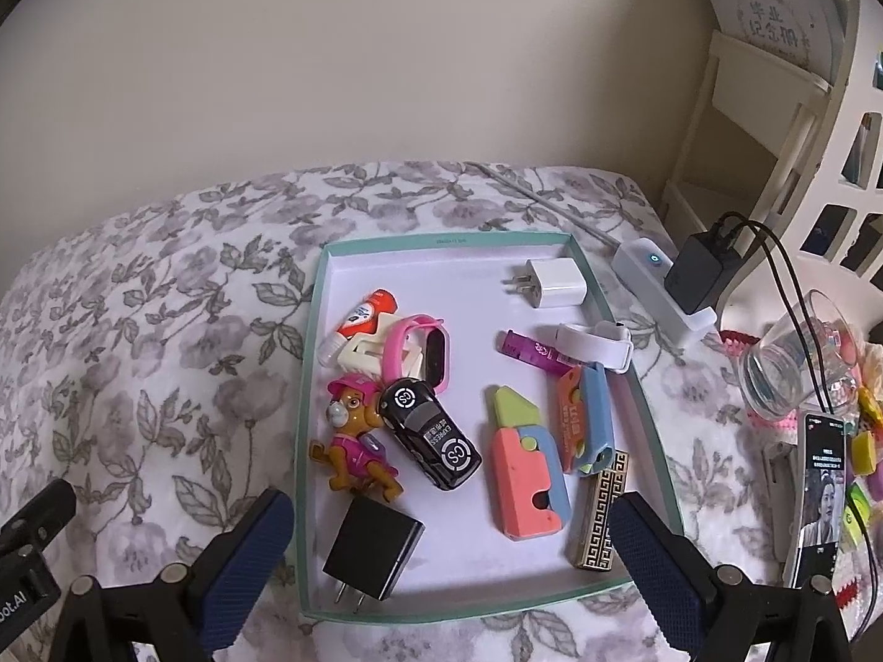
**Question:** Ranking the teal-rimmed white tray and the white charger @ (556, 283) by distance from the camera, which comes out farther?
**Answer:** The white charger

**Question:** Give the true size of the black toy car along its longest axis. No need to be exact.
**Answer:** 7 cm

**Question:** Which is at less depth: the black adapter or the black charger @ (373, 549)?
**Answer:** The black charger

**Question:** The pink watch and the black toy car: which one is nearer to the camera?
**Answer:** The black toy car

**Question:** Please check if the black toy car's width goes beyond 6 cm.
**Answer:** No

